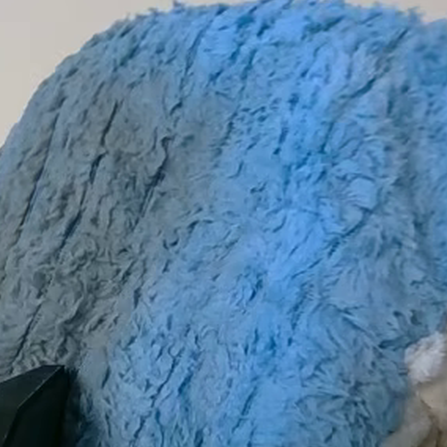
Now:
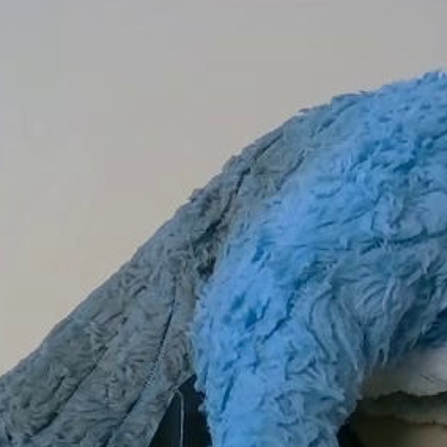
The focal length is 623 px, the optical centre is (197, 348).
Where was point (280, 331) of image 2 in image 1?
moved
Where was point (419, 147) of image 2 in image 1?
moved
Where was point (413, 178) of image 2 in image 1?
moved
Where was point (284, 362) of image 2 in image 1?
moved
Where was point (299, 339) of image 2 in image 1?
moved
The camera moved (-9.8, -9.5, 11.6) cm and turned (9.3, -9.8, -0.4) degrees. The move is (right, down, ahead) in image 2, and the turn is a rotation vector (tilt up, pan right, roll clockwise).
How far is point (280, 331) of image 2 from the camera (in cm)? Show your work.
Match in image 1: it moved, so can't triangulate
Estimated depth ≈ 8.6 cm
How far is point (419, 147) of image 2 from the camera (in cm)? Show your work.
Match in image 1: it moved, so can't triangulate
Estimated depth ≈ 9.5 cm
